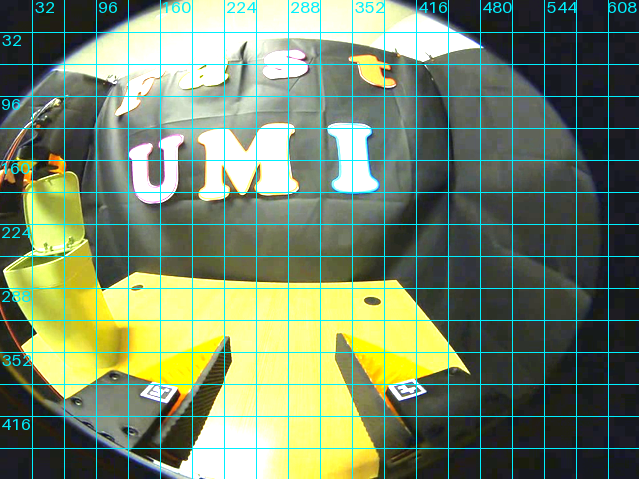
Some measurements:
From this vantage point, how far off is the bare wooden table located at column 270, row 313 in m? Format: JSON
{"answer_m": 0.553}
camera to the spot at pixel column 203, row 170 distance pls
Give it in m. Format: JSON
{"answer_m": 0.681}
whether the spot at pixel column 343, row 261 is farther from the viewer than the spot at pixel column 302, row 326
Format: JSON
{"answer": true}
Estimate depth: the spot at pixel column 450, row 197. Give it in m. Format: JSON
{"answer_m": 0.814}
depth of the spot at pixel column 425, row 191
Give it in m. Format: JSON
{"answer_m": 0.772}
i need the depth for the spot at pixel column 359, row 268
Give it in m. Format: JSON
{"answer_m": 0.814}
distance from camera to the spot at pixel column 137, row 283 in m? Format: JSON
{"answer_m": 0.625}
